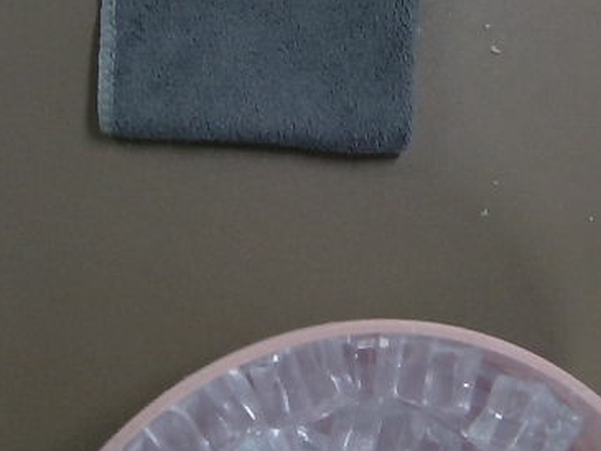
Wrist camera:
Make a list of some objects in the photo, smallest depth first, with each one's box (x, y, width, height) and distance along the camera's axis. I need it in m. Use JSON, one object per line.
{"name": "clear plastic cube", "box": [344, 334, 48, 66], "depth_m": 0.223}
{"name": "clear plastic cube", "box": [375, 337, 117, 86], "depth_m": 0.225}
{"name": "clear plastic cube", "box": [244, 341, 112, 85], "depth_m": 0.229}

